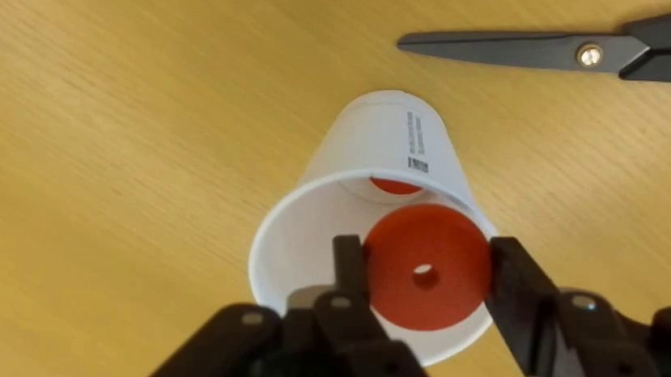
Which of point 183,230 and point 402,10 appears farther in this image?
point 183,230

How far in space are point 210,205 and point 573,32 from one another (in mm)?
203

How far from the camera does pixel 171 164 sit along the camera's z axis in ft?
1.059

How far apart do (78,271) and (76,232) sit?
0.031 meters

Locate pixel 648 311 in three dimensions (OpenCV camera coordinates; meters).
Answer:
(0.173, 0.068, 0.332)

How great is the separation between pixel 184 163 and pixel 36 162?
3.50 inches

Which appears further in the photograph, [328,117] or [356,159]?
[328,117]

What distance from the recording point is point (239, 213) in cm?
33.3

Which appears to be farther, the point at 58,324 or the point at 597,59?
the point at 58,324

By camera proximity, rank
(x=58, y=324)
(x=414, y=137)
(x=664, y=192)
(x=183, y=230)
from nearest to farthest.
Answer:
(x=414, y=137)
(x=664, y=192)
(x=183, y=230)
(x=58, y=324)

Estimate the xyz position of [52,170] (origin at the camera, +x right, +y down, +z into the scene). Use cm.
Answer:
(-16.2, -1.0, 33.5)

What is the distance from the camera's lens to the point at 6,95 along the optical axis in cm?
31.4

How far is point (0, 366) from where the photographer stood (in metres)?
0.426

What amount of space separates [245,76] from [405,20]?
3.21 inches

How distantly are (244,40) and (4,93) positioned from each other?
139 millimetres

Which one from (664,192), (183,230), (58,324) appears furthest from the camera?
(58,324)

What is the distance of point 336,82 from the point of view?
0.288 meters

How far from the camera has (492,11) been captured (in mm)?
263

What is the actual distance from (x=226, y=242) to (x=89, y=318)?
0.404ft

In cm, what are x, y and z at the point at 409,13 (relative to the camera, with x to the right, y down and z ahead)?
(3.3, -7.8, 26.7)

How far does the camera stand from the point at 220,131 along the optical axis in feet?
1.013

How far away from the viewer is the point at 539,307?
133mm

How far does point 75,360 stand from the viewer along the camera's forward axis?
0.413 metres
